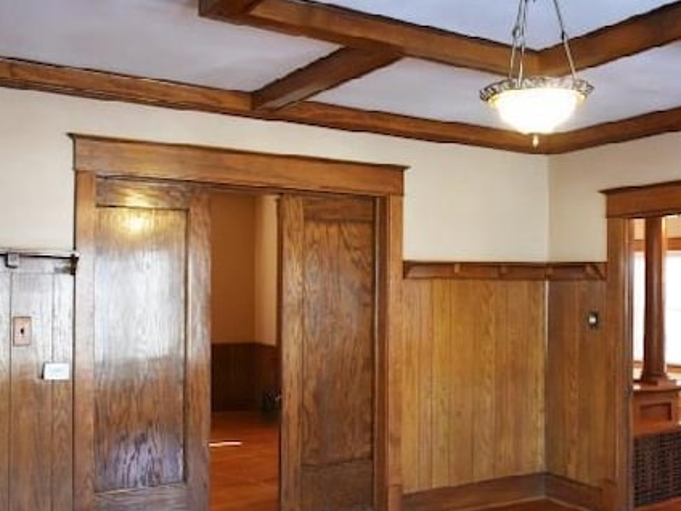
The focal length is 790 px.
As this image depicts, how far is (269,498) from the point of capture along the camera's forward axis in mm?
5609

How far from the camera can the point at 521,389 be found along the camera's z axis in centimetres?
556

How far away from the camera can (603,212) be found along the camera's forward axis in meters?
5.32

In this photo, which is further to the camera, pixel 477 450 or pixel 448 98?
pixel 477 450

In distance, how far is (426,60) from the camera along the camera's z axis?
3.48 m

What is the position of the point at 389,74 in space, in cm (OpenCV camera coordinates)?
(25, -93, 407)

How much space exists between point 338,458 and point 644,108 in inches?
113

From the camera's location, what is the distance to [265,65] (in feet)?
13.0

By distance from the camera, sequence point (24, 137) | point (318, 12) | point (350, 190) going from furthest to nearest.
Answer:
point (350, 190), point (24, 137), point (318, 12)

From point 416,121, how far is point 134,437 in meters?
2.57

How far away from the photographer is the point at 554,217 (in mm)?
5708

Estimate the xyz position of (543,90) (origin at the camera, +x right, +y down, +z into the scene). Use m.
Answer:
(0.65, -0.53, 2.52)

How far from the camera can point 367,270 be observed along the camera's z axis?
202 inches

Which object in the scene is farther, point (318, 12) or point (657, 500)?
point (657, 500)

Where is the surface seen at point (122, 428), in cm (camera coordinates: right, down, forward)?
(-120, 95, 438)

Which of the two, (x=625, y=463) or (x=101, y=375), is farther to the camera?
(x=625, y=463)

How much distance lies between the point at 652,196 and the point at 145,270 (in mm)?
3148

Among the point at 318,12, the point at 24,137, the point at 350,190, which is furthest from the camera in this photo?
the point at 350,190

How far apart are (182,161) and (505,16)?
207 cm

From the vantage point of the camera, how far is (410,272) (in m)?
5.15

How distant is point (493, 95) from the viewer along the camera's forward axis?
264cm

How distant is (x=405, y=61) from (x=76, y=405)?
2416 mm

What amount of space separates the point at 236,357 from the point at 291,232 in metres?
5.06
